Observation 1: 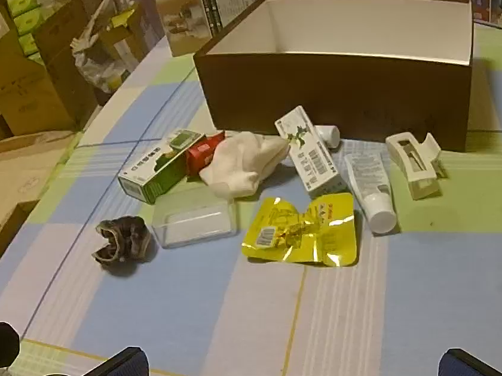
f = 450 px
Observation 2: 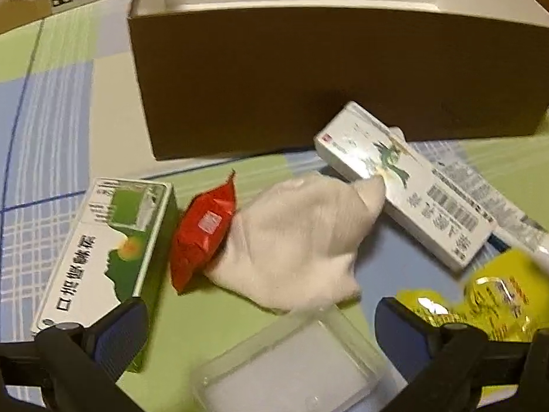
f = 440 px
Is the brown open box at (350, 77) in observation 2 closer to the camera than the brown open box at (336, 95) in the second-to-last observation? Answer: yes
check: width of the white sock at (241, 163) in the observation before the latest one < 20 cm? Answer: yes
